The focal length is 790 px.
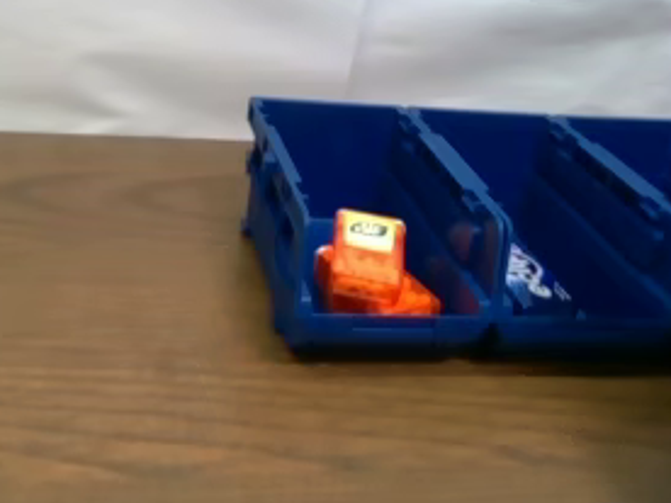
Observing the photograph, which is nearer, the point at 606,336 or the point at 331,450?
the point at 331,450

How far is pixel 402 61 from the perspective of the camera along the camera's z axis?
621 millimetres

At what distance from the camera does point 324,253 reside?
40.9 centimetres

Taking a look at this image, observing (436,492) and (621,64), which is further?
(621,64)

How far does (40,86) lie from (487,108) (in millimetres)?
351

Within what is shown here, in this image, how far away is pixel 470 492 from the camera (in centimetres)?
34.7

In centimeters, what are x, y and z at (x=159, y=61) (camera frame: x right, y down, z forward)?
(-13.0, -14.0, 56.9)

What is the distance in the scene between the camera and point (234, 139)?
61.8cm

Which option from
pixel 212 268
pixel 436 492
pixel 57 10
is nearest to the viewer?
pixel 436 492

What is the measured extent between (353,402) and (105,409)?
11.7 centimetres

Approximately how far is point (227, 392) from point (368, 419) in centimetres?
6.6

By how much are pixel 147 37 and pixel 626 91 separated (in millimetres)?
389

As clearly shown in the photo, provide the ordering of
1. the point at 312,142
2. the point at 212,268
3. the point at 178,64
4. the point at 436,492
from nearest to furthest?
the point at 436,492, the point at 212,268, the point at 312,142, the point at 178,64

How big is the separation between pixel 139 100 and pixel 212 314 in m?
0.235

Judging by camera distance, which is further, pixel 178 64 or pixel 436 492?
pixel 178 64

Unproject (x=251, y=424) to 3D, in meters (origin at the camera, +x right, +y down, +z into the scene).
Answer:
(-0.038, 0.078, 0.353)

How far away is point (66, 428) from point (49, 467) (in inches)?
0.89

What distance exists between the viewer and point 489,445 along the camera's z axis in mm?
374

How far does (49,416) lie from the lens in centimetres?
33.0

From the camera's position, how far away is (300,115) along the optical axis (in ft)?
1.594

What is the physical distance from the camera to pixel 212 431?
0.343m

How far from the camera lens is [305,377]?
1.274 ft

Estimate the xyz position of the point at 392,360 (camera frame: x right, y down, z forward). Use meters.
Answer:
(0.027, 0.056, 0.414)
